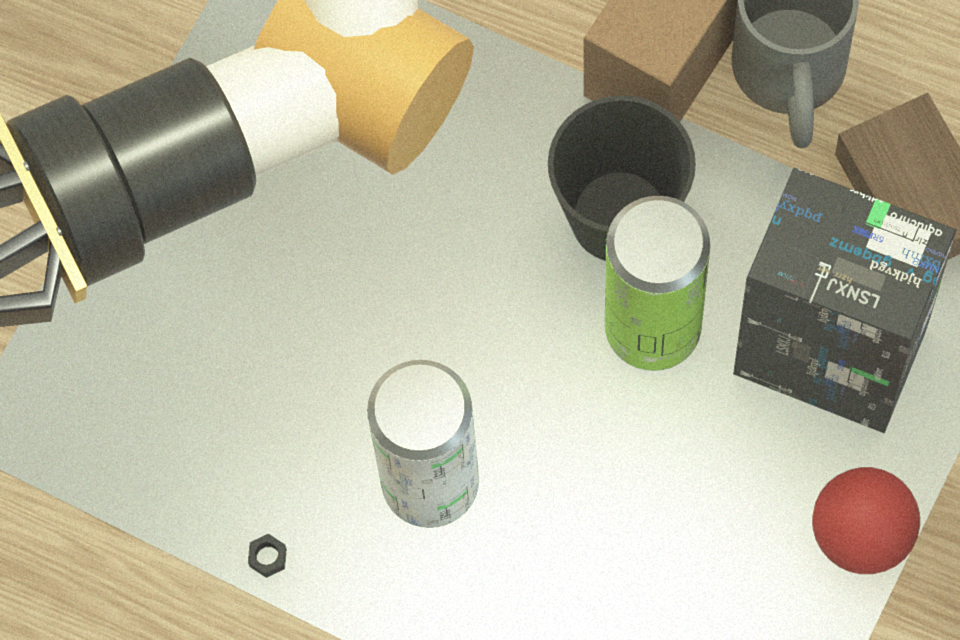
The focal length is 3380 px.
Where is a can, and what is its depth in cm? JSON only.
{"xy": [655, 282], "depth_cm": 171.3}
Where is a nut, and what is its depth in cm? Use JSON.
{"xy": [259, 546], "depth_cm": 180.4}
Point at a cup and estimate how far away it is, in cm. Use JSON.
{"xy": [616, 163], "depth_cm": 186.3}
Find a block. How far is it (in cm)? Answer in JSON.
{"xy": [907, 162], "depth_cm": 184.1}
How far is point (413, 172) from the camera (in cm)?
188.0
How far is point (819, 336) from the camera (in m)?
1.724
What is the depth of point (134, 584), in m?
1.807
